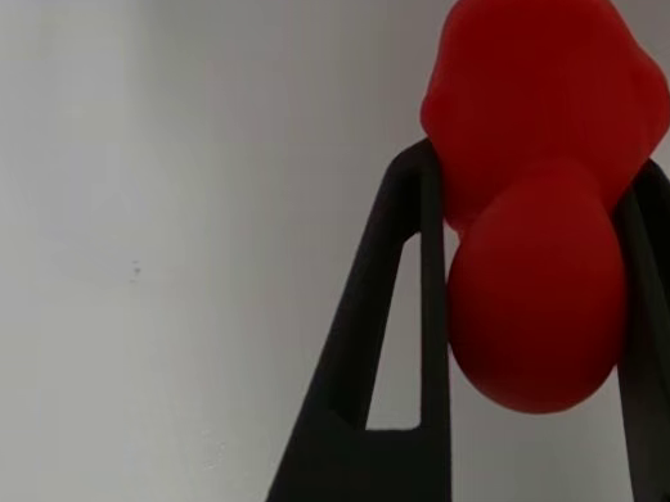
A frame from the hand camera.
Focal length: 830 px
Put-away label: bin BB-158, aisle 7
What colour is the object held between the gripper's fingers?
Red
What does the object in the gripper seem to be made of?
It seems to be made of smooth rubber or soft plastic.
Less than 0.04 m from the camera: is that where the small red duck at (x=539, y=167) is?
No.
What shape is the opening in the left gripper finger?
The opening is a tall, narrow triangle.
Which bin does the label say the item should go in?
Bin BB-158
